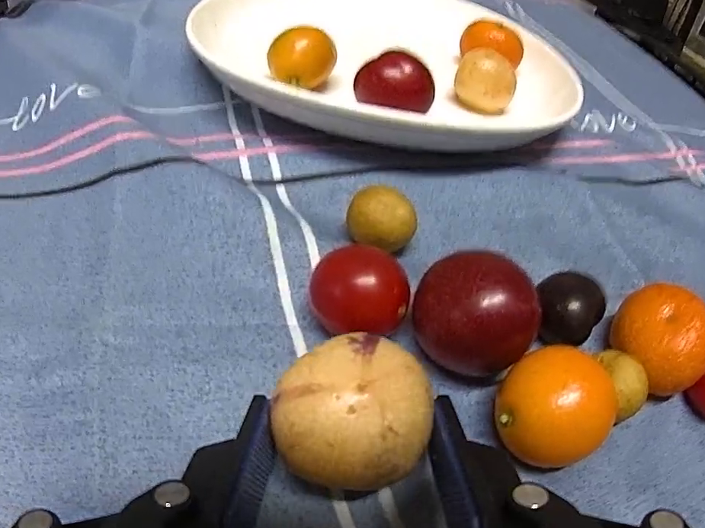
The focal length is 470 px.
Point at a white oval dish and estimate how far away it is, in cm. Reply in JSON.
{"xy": [368, 18], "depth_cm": 33.1}
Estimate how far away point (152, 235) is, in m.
0.171
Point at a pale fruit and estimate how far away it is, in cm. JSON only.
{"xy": [350, 417], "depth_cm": 10.1}
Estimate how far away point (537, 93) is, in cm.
28.3
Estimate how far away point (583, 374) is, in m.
0.122
